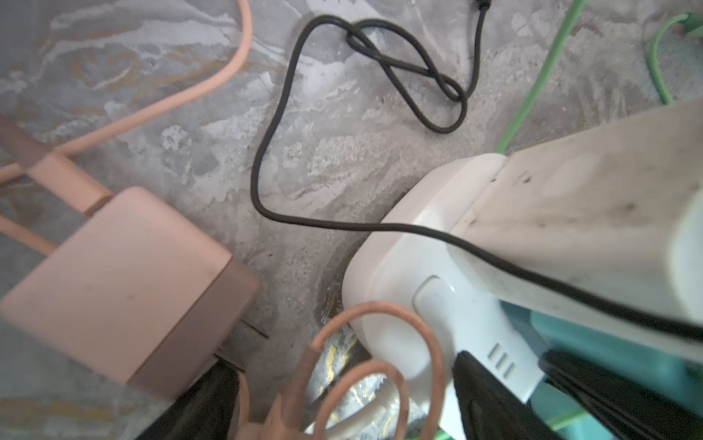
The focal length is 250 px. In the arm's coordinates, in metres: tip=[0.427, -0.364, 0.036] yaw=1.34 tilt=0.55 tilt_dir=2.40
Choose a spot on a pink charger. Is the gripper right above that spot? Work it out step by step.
Pink charger: pixel (114, 285)
Spot straight below the gripper: (330, 342)
Offset right in the picture ≈ -0.066 m
Offset up in the picture ≈ 0.036 m
Picture right, in the arm's axes = (cos(yaw), sin(yaw)) = (cos(1.34), sin(1.34)) = (0.229, 0.973)
Picture up, in the arm's axes = (-sin(yaw), cos(yaw)) = (-0.973, 0.229)
Move = offset right × picture right + offset up × picture up = -0.066 × (0.229, 0.973) + 0.036 × (-0.973, 0.229) = (-0.050, -0.056) m
Target = tip + move = (0.427, -0.364) + (-0.050, -0.056) = (0.377, -0.420) m
Length of the move = √((-0.050)² + (-0.056)²) = 0.075 m
Lined up (within 0.02 m)? 0.075 ≥ 0.02, so no
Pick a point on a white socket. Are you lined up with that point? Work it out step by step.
White socket: pixel (395, 279)
Spot straight below the gripper: (330, 342)
Offset right in the picture ≈ 0.015 m
Offset up in the picture ≈ 0.033 m
Picture right, in the arm's axes = (cos(yaw), sin(yaw)) = (cos(1.34), sin(1.34)) = (0.229, 0.973)
Picture up, in the arm's axes = (-sin(yaw), cos(yaw)) = (-0.973, 0.229)
Move = offset right × picture right + offset up × picture up = 0.015 × (0.229, 0.973) + 0.033 × (-0.973, 0.229) = (-0.029, 0.022) m
Target = tip + move = (0.427, -0.364) + (-0.029, 0.022) = (0.398, -0.342) m
Length of the move = √((-0.029)² + 0.022²) = 0.036 m
Lined up (within 0.02 m)? 0.036 ≥ 0.02, so no
